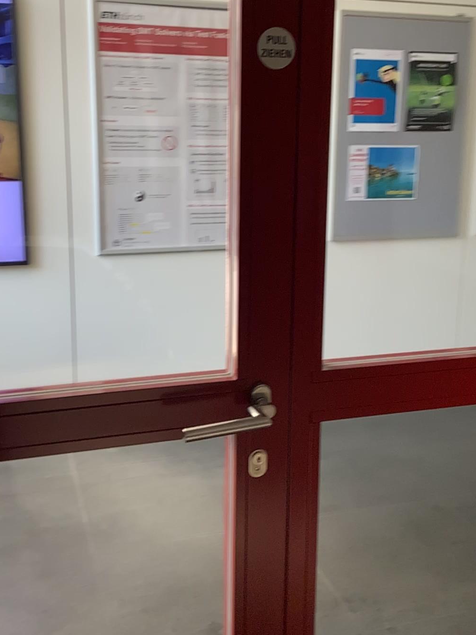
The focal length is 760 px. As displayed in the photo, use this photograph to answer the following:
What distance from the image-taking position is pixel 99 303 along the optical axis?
386cm

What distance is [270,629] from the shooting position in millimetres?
1361

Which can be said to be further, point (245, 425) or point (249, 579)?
point (249, 579)

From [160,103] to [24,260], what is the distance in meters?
1.01

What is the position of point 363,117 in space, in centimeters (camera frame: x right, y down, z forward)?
(67, -107, 404)

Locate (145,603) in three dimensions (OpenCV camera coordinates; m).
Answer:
(-0.29, 0.91, 2.48)

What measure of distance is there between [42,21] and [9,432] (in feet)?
9.34

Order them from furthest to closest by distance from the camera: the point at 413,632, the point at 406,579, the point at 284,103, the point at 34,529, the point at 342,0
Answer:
1. the point at 342,0
2. the point at 34,529
3. the point at 406,579
4. the point at 413,632
5. the point at 284,103

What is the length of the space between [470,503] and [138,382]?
7.65 feet

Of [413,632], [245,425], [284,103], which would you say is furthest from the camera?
[413,632]

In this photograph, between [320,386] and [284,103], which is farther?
[320,386]

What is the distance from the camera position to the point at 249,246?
1.18 m

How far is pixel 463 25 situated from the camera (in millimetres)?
4143

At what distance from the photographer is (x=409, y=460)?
3.49 metres

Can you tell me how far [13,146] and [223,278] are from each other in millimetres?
2673

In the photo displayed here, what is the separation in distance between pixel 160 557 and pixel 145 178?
6.12 ft

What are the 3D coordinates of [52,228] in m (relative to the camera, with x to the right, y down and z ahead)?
(-0.90, -0.43, 3.71)

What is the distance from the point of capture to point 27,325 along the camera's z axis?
3761 millimetres

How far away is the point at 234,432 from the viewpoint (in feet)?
4.12

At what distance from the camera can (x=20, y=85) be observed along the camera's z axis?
11.5 ft

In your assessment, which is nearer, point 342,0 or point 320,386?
point 320,386

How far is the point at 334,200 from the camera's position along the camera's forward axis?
4156 millimetres

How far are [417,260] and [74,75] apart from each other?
2150 mm
